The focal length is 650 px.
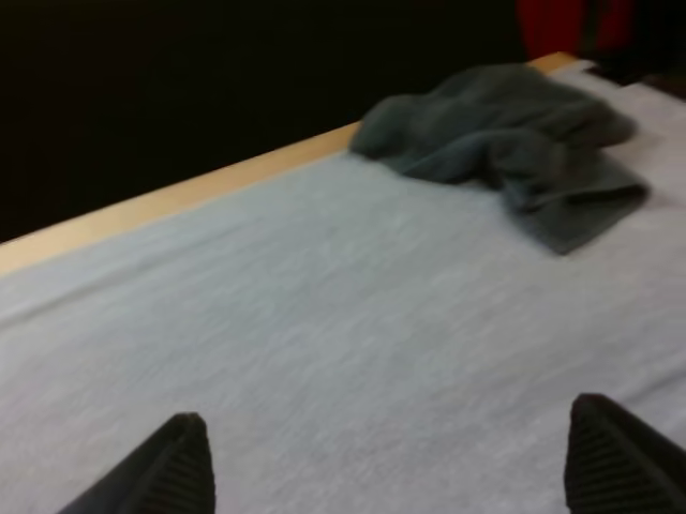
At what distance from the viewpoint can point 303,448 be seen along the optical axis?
410 millimetres

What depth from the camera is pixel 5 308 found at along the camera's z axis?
1.698 feet

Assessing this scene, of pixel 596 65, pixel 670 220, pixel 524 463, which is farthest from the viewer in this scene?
pixel 596 65

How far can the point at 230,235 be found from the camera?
1.879 feet

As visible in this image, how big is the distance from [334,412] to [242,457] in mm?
64

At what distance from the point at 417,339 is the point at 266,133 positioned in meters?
0.50

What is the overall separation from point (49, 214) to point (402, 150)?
54.6 cm

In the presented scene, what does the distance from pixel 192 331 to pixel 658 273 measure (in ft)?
1.17

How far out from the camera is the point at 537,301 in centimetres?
49.0

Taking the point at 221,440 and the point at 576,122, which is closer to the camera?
the point at 221,440

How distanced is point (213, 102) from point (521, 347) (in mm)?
561

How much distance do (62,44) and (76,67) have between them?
0.03m

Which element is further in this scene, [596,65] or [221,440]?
[596,65]

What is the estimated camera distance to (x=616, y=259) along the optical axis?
1.698 ft

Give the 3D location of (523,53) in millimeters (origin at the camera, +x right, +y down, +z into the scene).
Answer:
(220, -284, 868)

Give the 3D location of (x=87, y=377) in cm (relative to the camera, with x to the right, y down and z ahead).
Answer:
(-18.9, 7.7, 46.1)

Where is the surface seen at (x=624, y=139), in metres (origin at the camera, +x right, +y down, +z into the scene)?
(0.268, -0.129, 0.659)

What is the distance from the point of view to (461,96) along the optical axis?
28.40 inches

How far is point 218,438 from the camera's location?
41.8 cm

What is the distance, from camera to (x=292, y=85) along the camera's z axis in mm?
852

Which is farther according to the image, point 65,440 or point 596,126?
point 596,126

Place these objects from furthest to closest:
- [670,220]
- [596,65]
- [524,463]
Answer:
[596,65] > [670,220] > [524,463]

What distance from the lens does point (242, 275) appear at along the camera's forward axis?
53.1cm
